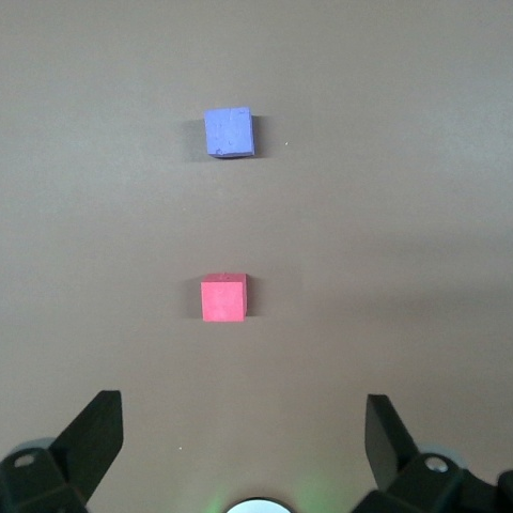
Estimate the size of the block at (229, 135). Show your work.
Real span ≈ 6.3 cm
Endpoints: (227, 108), (231, 156)
Apparent span = √((231 - 227)² + (156 - 108)²) = 48 px
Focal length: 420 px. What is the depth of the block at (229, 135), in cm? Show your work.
Distance from the camera = focal length · real span / apparent span = 420 · 6.3 / 48 = 55.1 cm
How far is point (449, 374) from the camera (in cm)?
67.3
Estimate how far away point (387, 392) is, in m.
0.68
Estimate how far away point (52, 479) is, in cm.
9.6
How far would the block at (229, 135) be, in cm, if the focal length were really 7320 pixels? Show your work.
Distance from the camera = focal length · real span / apparent span = 7320 · 6.3 / 48 = 960.8 cm
